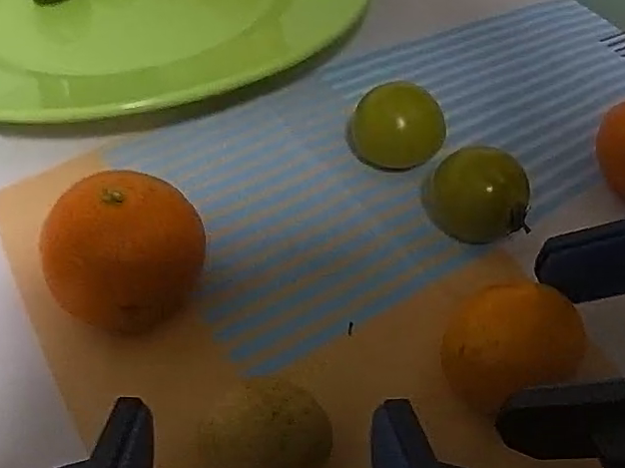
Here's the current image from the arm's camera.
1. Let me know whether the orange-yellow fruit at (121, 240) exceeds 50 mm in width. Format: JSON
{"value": false}
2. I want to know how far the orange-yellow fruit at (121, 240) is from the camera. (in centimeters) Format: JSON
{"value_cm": 13.7}
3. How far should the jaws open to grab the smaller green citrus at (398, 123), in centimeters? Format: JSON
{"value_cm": 3.0}
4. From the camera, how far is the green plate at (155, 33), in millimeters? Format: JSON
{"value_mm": 240}
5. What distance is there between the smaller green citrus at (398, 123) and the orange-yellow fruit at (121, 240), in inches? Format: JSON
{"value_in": 3.6}
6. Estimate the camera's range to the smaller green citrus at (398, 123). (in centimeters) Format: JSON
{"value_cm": 17.7}
